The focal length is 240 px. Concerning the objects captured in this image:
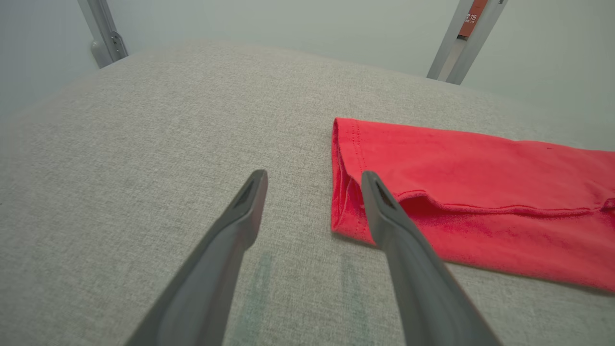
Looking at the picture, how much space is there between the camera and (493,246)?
146 millimetres

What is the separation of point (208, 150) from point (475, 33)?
687mm

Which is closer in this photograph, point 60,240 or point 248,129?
point 60,240

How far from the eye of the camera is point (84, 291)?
11.9cm

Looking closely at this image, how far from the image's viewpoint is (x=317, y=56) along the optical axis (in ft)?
1.241

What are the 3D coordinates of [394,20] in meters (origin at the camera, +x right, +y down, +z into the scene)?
(0.215, -0.357, 0.579)

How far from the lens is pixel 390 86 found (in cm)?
31.3

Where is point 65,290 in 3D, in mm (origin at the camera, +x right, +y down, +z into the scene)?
(-133, 70, 118)

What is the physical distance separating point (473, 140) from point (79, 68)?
897 millimetres

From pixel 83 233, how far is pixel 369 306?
177 mm

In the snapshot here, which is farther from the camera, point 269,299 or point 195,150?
point 195,150

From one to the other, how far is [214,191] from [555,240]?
0.778 ft

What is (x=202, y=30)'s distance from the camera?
2.247ft

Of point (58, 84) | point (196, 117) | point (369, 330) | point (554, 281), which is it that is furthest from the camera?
point (58, 84)

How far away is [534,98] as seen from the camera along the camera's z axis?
0.628 meters

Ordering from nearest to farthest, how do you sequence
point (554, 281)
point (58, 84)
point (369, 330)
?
point (369, 330) → point (554, 281) → point (58, 84)

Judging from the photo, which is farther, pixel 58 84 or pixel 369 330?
pixel 58 84

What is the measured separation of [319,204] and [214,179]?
80 millimetres

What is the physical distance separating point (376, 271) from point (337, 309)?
32 mm

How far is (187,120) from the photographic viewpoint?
0.708 ft

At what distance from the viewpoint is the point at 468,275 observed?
141mm

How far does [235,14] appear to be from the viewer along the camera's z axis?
2.091 ft

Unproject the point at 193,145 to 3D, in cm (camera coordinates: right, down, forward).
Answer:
(-9.6, -1.5, 19.4)
